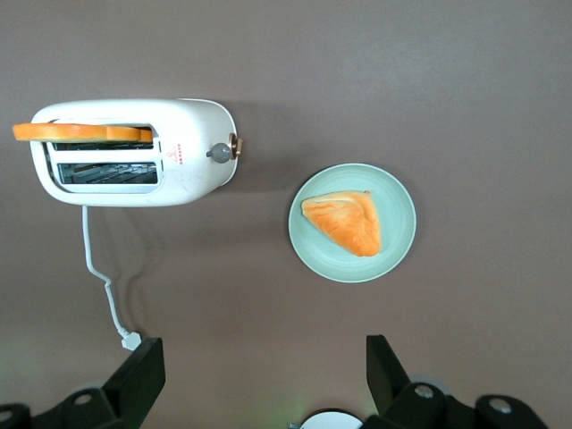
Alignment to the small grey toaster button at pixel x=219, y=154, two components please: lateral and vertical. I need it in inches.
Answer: 3.0 inches left; 3.6 inches up
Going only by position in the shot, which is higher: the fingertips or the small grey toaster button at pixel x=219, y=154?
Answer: the small grey toaster button at pixel x=219, y=154
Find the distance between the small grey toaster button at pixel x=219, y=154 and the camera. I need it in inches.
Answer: 16.1 inches
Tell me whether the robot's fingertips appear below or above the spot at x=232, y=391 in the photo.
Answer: above
